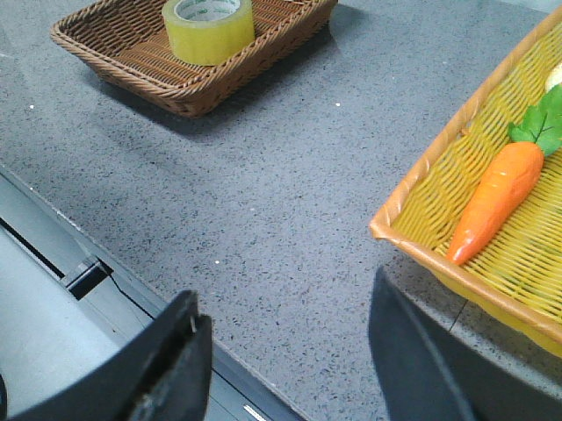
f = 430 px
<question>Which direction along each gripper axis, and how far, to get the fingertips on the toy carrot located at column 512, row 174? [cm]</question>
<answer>18.5 cm right / 3.4 cm down / 24.2 cm forward.</answer>
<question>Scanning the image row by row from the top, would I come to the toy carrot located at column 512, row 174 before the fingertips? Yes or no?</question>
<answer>Yes.</answer>
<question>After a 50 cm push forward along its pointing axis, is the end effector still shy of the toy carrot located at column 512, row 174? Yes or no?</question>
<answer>No.</answer>
